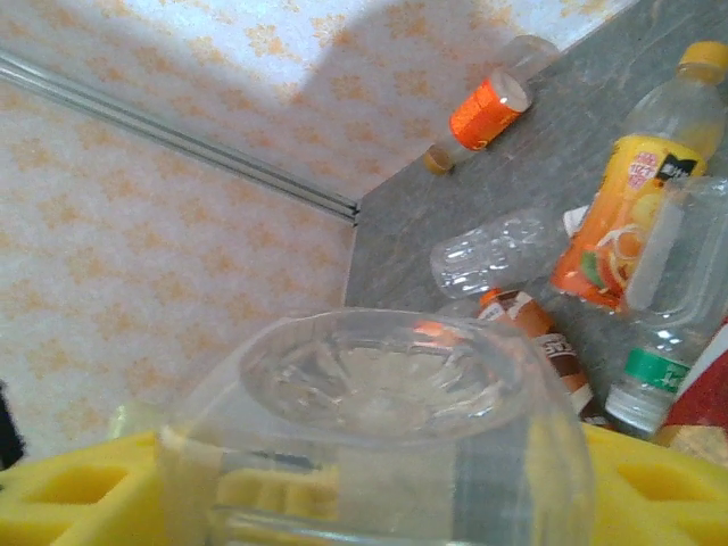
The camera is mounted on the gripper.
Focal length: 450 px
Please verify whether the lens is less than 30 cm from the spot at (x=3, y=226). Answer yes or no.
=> no
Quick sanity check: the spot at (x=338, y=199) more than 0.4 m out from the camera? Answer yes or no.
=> yes
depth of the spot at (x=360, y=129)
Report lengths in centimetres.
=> 70.4 cm
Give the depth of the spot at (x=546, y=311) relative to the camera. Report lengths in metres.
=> 0.416 m
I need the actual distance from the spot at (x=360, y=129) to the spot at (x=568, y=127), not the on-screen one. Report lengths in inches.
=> 13.3 in
